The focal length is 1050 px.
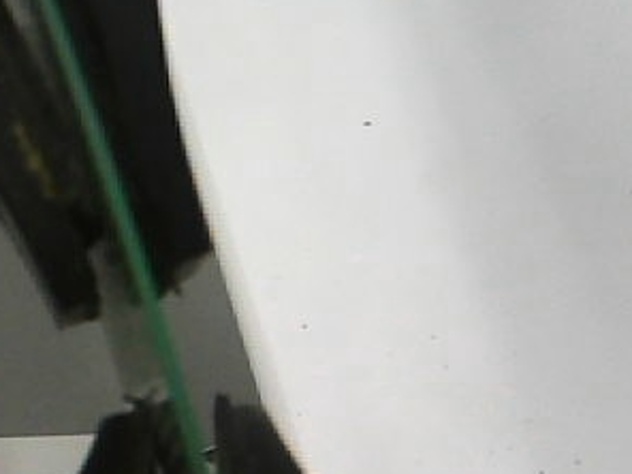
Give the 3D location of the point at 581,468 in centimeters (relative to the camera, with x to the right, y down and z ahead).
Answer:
(6.5, 5.7, 27.7)

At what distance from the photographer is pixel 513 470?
28.2 centimetres

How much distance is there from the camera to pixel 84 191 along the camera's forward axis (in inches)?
4.23

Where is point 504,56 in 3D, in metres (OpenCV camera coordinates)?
(0.057, -0.055, 0.331)

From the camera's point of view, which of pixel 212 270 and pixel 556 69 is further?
pixel 212 270

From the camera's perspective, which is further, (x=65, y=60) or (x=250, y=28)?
(x=250, y=28)

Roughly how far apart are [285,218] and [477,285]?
0.06 meters

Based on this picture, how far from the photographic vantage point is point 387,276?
12.33 inches

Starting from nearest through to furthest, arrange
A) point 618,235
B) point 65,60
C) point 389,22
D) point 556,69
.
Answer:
point 65,60 < point 618,235 < point 556,69 < point 389,22

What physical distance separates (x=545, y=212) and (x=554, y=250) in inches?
0.47

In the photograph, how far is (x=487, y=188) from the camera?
1.033 feet

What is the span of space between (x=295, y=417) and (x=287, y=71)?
0.387ft

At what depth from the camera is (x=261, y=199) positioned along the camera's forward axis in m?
0.34

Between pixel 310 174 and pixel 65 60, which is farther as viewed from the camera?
pixel 310 174

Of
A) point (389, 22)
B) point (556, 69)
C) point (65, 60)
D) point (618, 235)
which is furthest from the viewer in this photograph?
point (389, 22)

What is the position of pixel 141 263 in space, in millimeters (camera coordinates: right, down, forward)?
(-18, 3, 107)

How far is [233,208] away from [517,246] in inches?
3.51

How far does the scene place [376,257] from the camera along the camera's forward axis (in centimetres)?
31.7

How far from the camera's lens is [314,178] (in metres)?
0.33

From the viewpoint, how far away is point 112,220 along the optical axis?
10.6cm

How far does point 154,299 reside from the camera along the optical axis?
107 mm

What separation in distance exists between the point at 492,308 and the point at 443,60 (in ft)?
0.27

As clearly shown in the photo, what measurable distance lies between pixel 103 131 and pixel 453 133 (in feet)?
0.75
